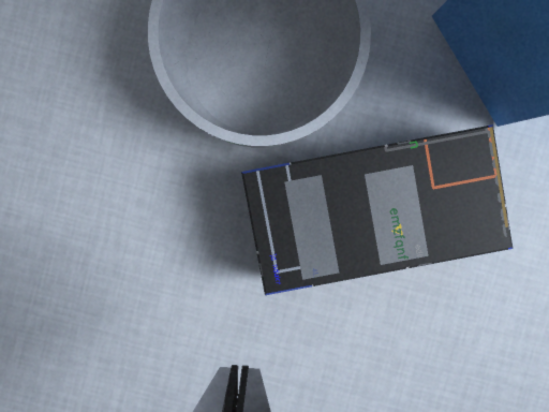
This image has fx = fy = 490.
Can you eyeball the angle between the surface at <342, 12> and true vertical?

Approx. 6°.

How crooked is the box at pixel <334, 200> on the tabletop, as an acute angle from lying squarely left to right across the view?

Approx. 11°.

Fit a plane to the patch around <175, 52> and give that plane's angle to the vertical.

Approx. 9°.

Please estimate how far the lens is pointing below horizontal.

Approx. 87°.

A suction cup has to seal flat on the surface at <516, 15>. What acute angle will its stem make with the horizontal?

Approx. 0°.

